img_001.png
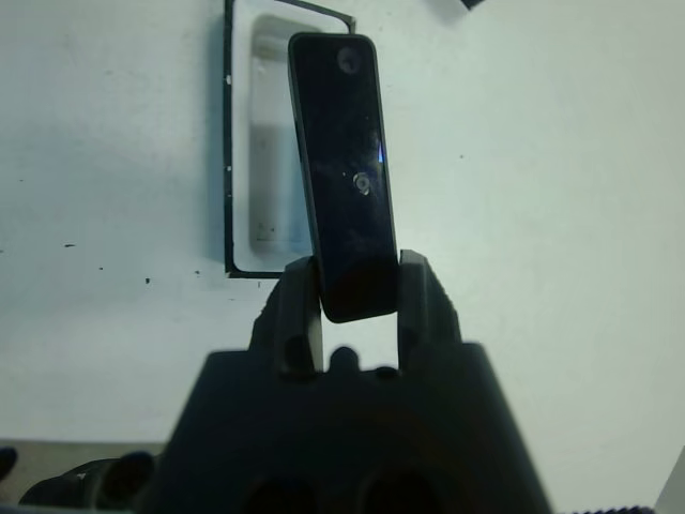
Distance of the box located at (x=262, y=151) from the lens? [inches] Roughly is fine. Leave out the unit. 6
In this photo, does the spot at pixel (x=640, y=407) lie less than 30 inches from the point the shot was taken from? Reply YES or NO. YES
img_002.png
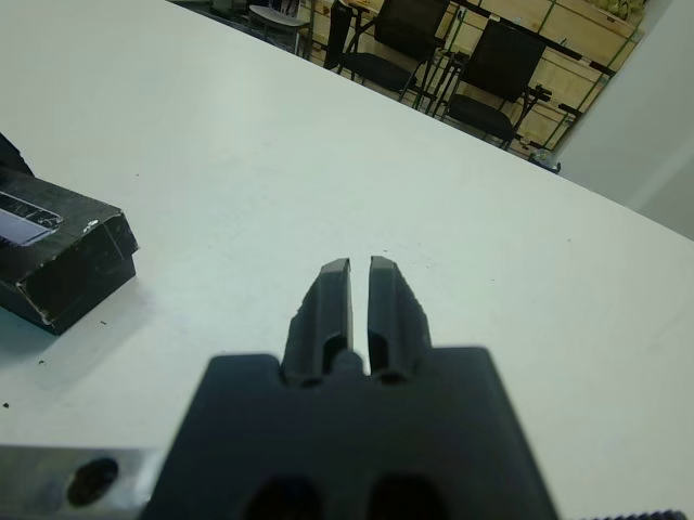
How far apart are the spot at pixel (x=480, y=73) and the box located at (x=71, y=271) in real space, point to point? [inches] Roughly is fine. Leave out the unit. 103
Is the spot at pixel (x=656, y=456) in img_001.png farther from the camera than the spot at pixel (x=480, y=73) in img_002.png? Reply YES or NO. NO
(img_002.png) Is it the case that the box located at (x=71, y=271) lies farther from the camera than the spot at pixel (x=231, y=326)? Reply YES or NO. NO
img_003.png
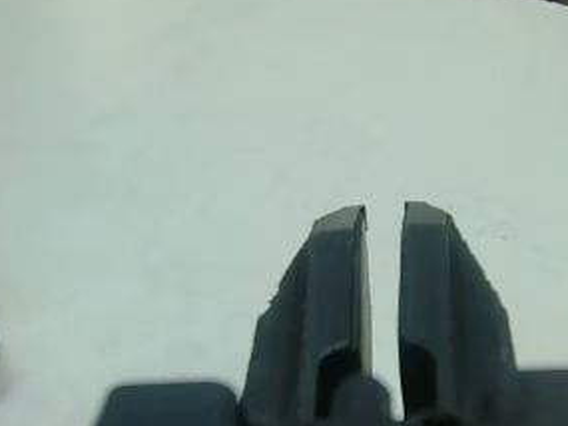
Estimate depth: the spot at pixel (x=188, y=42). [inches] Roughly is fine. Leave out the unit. 15
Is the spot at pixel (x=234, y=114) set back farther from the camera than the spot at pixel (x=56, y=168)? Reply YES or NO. YES
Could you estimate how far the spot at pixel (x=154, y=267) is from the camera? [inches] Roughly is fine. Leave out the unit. 9
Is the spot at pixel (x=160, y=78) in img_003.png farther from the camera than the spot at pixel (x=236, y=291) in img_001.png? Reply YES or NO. YES
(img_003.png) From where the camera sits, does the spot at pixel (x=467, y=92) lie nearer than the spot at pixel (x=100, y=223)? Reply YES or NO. NO
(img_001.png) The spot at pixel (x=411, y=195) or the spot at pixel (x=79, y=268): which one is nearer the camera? spot at pixel (x=79, y=268)
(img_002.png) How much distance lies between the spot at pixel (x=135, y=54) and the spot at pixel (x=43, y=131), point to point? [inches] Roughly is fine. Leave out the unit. 8
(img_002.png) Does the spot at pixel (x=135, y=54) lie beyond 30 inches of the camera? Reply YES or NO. NO
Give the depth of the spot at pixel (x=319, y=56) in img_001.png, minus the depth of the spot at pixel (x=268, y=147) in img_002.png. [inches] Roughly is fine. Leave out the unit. -9
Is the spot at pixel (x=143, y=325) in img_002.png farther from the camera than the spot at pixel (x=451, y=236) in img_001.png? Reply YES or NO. NO
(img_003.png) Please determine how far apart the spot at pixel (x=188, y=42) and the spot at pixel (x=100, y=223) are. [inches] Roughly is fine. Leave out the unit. 7
